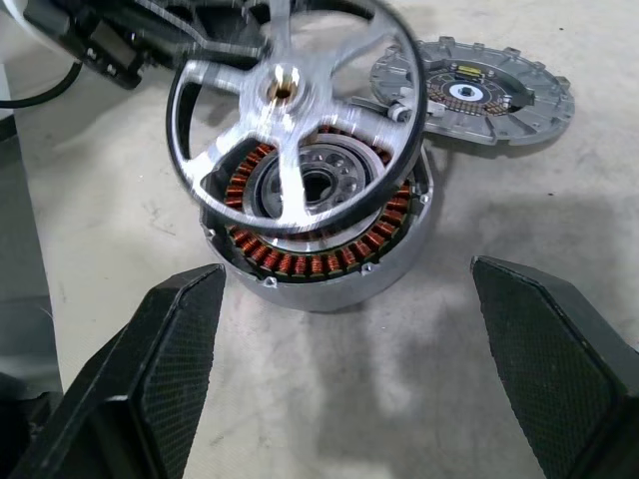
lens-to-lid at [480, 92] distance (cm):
18.3
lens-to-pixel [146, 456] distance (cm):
6.1
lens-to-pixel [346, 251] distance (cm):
13.8
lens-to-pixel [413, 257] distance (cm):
15.3
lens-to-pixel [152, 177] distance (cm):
21.1
